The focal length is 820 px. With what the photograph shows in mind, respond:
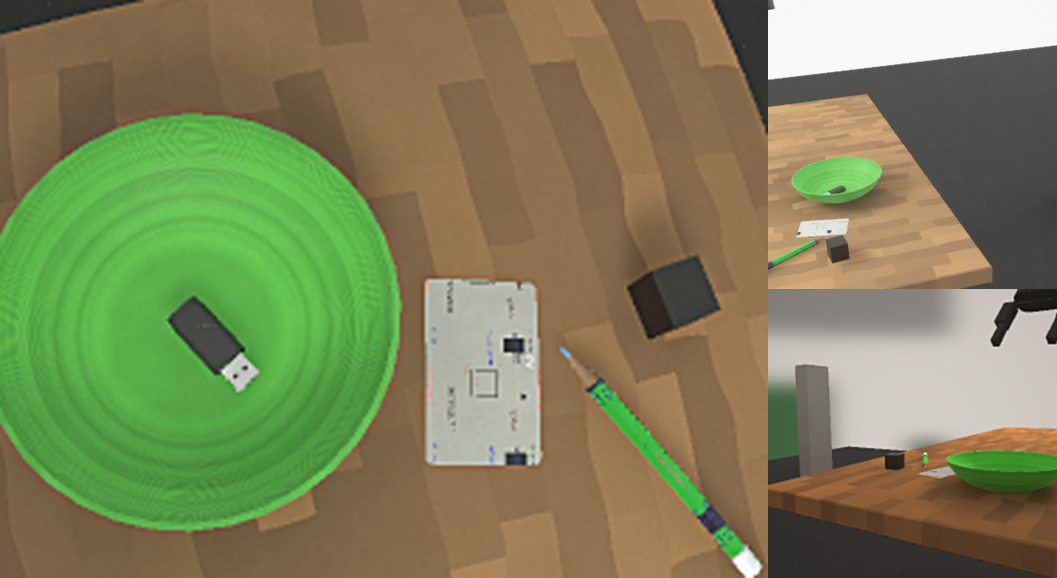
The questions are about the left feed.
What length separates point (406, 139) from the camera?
403mm

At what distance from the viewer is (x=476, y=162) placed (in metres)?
0.404

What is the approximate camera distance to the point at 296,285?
36.9 centimetres

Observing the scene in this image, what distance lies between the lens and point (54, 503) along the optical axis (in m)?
0.334

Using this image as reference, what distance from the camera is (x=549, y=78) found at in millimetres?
425

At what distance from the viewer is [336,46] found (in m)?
0.412

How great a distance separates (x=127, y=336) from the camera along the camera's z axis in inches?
13.95
